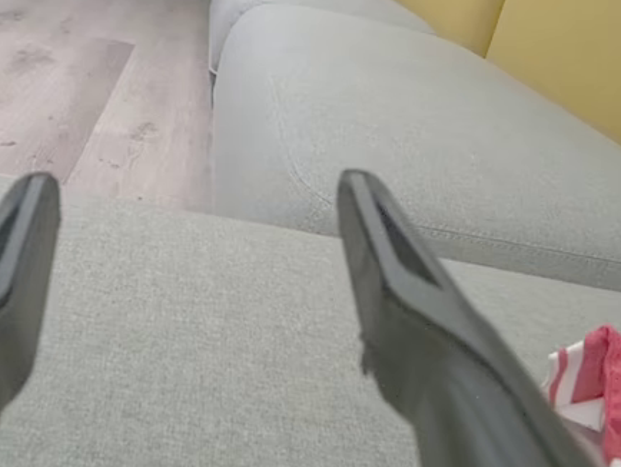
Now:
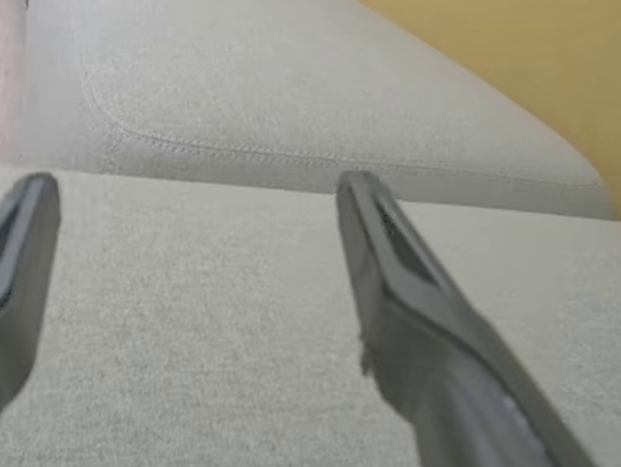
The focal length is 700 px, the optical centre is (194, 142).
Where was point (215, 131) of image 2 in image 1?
[405, 207]
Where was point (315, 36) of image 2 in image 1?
[498, 128]
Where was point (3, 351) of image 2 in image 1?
on the gripper
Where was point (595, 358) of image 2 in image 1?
out of view
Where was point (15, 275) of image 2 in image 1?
on the gripper
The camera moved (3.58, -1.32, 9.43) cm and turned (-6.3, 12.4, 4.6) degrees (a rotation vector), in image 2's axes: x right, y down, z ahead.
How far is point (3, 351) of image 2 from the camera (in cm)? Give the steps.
In image 1: it moves with the camera, so can't triangulate
Depth by eye ≈ 8.1 cm
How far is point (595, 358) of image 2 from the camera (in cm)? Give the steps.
In image 1: out of view, so can't triangulate
Depth by eye ≈ 30.6 cm
